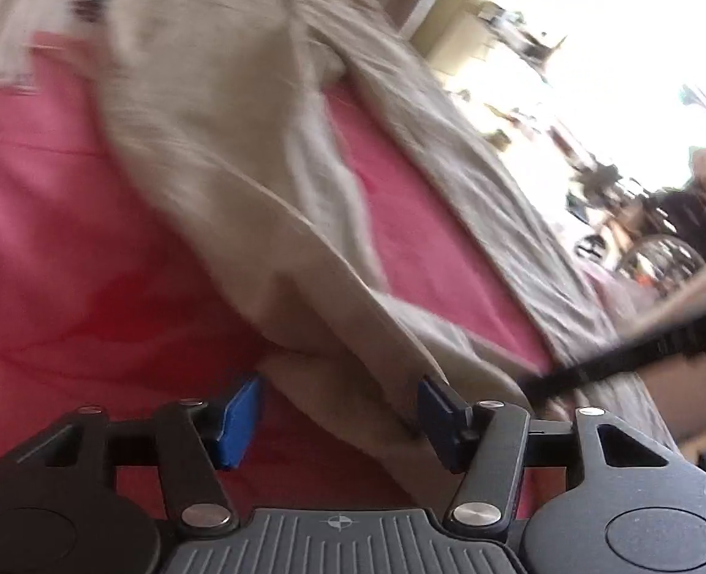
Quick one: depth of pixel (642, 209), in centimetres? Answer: Close to 162.1 centimetres.
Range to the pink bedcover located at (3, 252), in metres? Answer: It's about 0.177 metres away.
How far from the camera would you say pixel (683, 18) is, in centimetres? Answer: 200.1 centimetres.
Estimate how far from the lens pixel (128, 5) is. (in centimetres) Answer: Pixel (128, 5) sits about 36.4 centimetres away.
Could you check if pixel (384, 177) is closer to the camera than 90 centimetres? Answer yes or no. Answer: yes
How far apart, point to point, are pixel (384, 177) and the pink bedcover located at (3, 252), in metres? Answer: Roughly 0.301 metres in a straight line.
